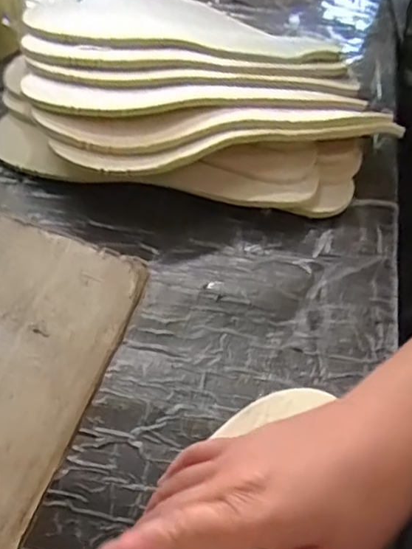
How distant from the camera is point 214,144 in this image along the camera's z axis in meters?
0.47

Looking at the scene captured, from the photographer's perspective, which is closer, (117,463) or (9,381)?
(9,381)

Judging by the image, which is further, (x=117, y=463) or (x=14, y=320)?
(x=117, y=463)

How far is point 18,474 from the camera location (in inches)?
10.33

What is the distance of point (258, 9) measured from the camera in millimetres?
672

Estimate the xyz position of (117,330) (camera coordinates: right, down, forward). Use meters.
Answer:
(-0.047, 0.030, 0.307)

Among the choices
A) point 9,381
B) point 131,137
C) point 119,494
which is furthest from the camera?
point 131,137

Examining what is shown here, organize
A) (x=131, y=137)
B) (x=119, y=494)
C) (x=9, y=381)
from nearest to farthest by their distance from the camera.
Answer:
1. (x=9, y=381)
2. (x=119, y=494)
3. (x=131, y=137)

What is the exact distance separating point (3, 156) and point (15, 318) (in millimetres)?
257

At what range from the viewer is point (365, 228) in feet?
1.65

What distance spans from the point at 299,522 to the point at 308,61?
438mm

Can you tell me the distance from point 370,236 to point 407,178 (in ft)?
0.53

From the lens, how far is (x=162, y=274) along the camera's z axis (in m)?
0.46

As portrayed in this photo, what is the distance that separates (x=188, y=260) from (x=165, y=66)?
16.3 centimetres

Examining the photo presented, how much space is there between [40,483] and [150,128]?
304 mm

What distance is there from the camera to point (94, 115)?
0.47m

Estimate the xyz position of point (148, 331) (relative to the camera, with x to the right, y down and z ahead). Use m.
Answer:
(-0.043, 0.044, 0.436)

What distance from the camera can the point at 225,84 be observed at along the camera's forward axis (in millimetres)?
521

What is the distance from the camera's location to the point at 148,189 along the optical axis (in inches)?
19.78

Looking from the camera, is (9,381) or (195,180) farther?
(195,180)

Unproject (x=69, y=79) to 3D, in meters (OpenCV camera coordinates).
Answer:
(-0.109, -0.147, 0.499)

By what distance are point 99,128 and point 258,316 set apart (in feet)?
0.61

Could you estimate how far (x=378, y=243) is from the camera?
49.3 cm
